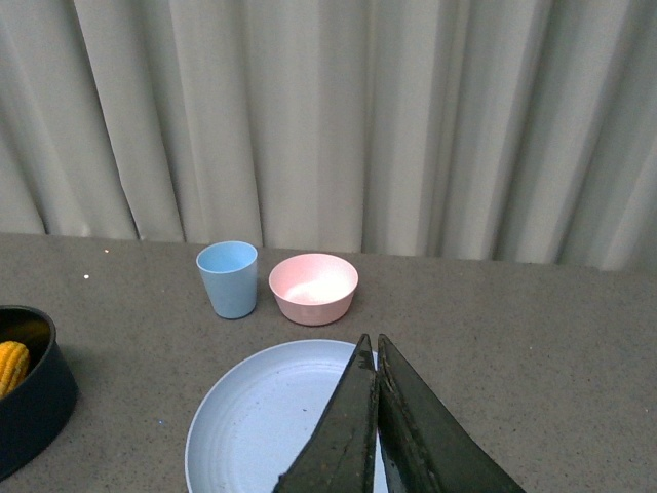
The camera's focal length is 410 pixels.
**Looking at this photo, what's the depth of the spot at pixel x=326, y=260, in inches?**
24.2 in

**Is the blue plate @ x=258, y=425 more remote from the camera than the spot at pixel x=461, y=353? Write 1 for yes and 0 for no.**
0

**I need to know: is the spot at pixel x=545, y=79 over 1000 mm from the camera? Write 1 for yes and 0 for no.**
0

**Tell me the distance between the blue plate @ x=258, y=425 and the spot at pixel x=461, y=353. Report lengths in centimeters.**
25.3 cm

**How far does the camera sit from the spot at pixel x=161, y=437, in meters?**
0.400 m

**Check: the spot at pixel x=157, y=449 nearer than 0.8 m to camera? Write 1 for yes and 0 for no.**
1

